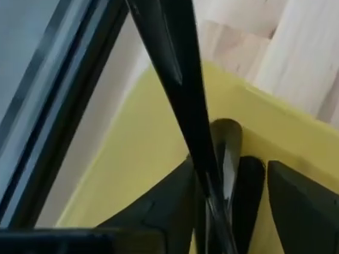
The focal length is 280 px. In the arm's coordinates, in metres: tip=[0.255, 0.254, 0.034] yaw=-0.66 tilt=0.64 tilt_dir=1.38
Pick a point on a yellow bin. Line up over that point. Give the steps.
Yellow bin: pixel (316, 141)
Spot straight below the gripper: (232, 171)
Offset right in the picture ≈ 0.033 m
Offset up in the picture ≈ 0.016 m
Picture right, in the arm's axes = (cos(yaw), sin(yaw)) = (cos(-0.66), sin(-0.66)) = (0.790, -0.613)
Picture up, in the arm's axes = (-sin(yaw), cos(yaw)) = (0.613, 0.790)
Move = offset right × picture right + offset up × picture up = 0.033 × (0.790, -0.613) + 0.016 × (0.613, 0.790) = (0.036, -0.008) m
New position = tip + move = (0.255, 0.254) + (0.036, -0.008) = (0.291, 0.246) m
Length of the move = √(0.036² + (-0.008)²) = 0.037 m
Lined up before the move (within 0.02 m)? 0.037 ≥ 0.02, so no
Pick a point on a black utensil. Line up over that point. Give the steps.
Black utensil: pixel (180, 69)
Spot straight below the gripper: (232, 171)
Offset right in the picture ≈ 0.002 m
Offset up in the picture ≈ 0.020 m
Picture right, in the arm's axes = (cos(yaw), sin(yaw)) = (cos(-0.66), sin(-0.66)) = (0.790, -0.613)
Picture up, in the arm's axes = (-sin(yaw), cos(yaw)) = (0.613, 0.790)
Move = offset right × picture right + offset up × picture up = 0.002 × (0.790, -0.613) + 0.020 × (0.613, 0.790) = (0.014, 0.015) m
New position = tip + move = (0.255, 0.254) + (0.014, 0.015) = (0.269, 0.269) m
Length of the move = √(0.014² + 0.015²) = 0.021 m
Lined up before the move (within 0.02 m)? 0.021 ≥ 0.02, so no
